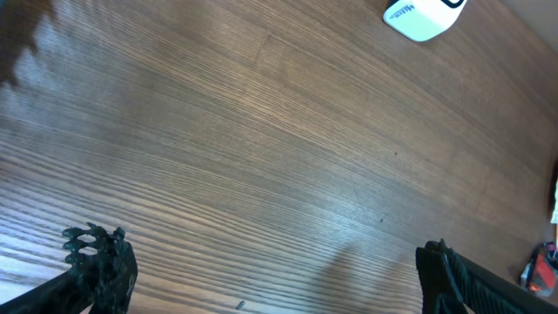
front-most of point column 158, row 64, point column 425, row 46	Point column 158, row 64
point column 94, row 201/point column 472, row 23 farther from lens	Point column 472, row 23
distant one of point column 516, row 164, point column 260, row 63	Point column 516, row 164
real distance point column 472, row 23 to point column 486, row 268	454 mm
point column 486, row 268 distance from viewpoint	537 mm
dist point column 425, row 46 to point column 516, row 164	321 mm
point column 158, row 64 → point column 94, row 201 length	158 mm
